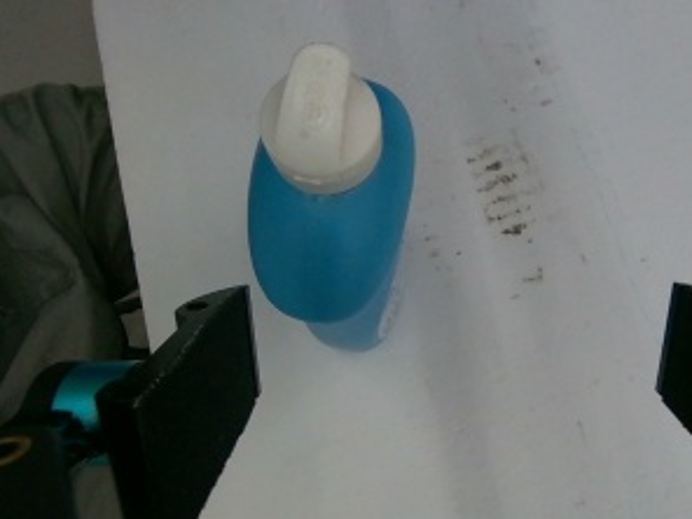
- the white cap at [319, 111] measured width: 1.2in.
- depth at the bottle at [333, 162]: 5.2in.
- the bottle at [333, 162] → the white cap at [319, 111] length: 0.5in.
